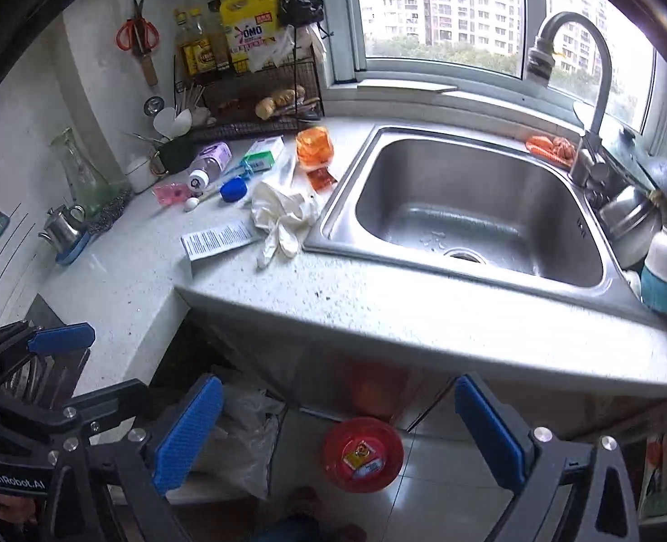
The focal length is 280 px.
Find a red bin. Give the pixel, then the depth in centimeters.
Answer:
[364, 453], 72.9 centimeters

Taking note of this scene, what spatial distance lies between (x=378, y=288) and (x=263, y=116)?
0.467 metres

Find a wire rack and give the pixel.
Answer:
[251, 99]

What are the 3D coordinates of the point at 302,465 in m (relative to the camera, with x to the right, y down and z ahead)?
(-0.111, 0.655, 0.762)

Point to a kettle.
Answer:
[64, 230]

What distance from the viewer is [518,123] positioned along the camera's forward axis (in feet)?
1.535

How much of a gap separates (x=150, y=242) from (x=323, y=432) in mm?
802

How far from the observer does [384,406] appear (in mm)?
554

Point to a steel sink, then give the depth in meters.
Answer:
[468, 203], 0.574 meters

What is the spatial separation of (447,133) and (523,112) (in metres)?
0.213

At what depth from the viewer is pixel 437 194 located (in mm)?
586

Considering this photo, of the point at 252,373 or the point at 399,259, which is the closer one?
the point at 399,259

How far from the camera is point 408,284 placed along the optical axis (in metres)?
0.269

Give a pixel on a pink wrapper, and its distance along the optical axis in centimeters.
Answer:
(170, 192), 43.8 centimeters

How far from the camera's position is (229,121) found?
588 mm

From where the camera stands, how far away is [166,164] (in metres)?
0.530

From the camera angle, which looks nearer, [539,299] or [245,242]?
[539,299]

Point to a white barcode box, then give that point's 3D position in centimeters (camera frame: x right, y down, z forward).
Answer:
[215,241], at (-14.8, -3.9, 32.3)

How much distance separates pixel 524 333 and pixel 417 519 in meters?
0.840

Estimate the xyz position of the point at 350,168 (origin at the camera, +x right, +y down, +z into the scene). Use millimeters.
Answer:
(26, -167, 424)

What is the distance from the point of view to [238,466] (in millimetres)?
652

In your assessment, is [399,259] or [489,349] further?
[399,259]

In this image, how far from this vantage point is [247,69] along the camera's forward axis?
1.614 ft
